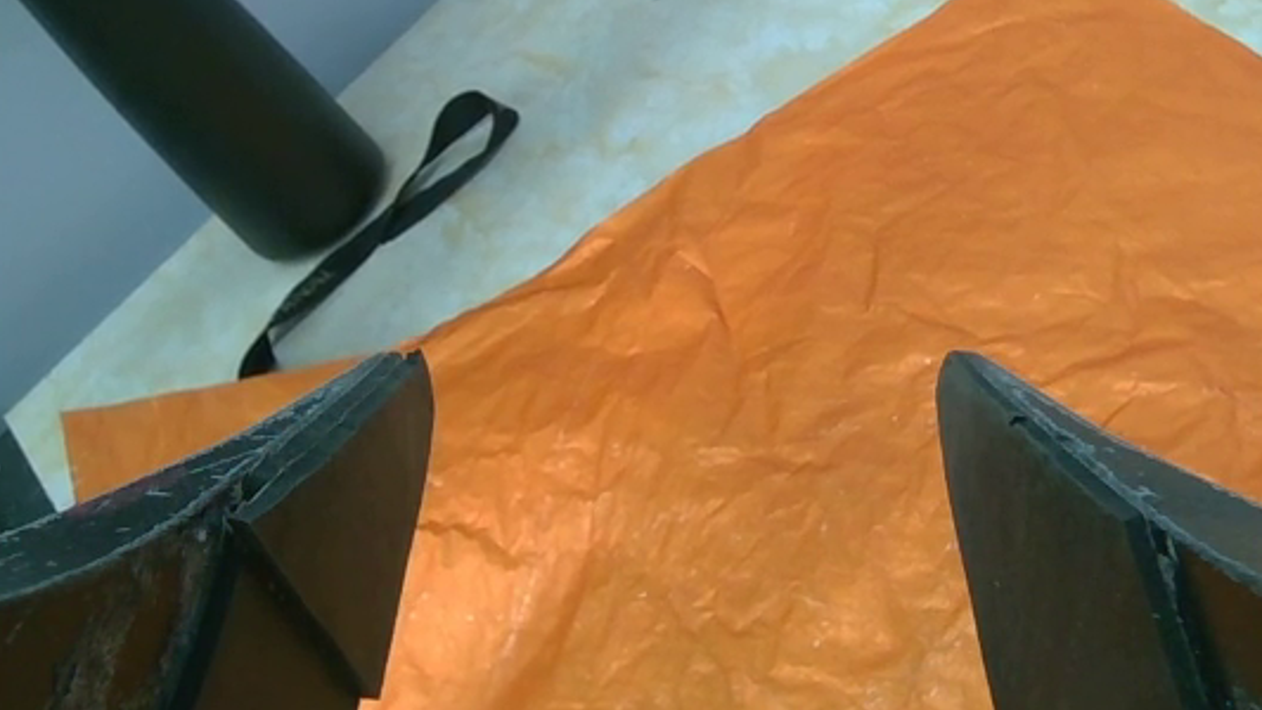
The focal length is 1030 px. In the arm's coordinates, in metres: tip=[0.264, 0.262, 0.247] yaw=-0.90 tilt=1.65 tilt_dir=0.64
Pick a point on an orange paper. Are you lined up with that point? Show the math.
Orange paper: at (1061, 192)
Spot straight below the gripper: below the picture
Offset right in the picture ≈ 0.083 m
Offset up in the picture ≈ 0.228 m
Picture right, in the arm's axes = (cos(yaw), sin(yaw)) = (cos(-0.90), sin(-0.90)) = (0.622, -0.783)
Picture up, in the arm's axes = (-sin(yaw), cos(yaw)) = (0.783, 0.622)
Move = offset right × picture right + offset up × picture up = 0.083 × (0.622, -0.783) + 0.228 × (0.783, 0.622) = (0.230, 0.077) m
New position = tip + move = (0.264, 0.262) + (0.230, 0.077) = (0.494, 0.339) m
Distance to move = √(0.230² + 0.077²) = 0.243 m
Lined up (within 0.02 m)? 0.243 ≥ 0.02, so no
